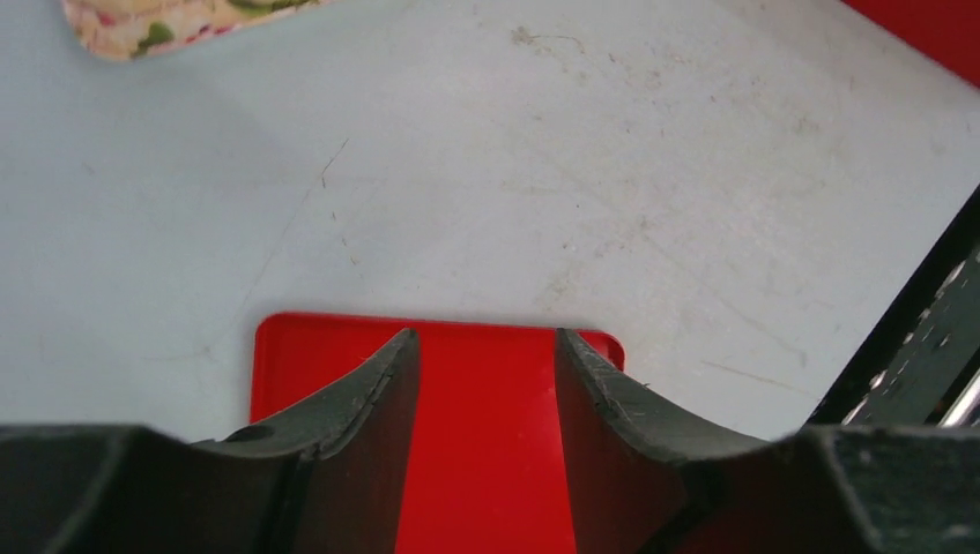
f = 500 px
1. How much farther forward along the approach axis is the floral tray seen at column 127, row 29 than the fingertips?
7.5 inches
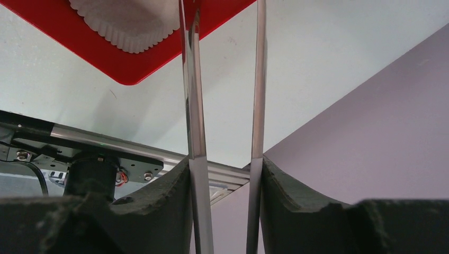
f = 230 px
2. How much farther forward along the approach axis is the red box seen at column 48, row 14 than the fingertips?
2.6 inches
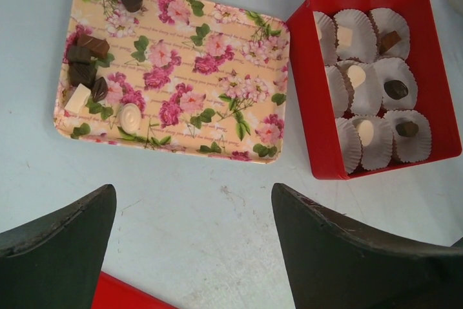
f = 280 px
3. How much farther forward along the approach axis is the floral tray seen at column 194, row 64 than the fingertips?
10.1 inches
